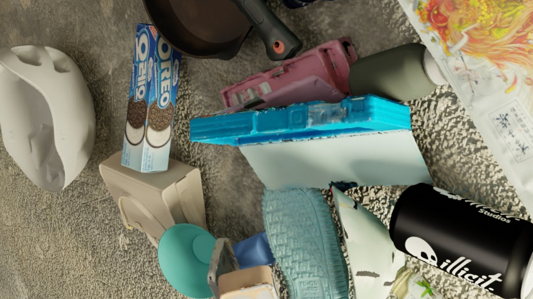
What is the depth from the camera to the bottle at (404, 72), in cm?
62.1
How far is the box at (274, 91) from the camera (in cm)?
73.1
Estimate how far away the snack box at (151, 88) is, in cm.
89.3
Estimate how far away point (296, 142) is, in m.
0.642
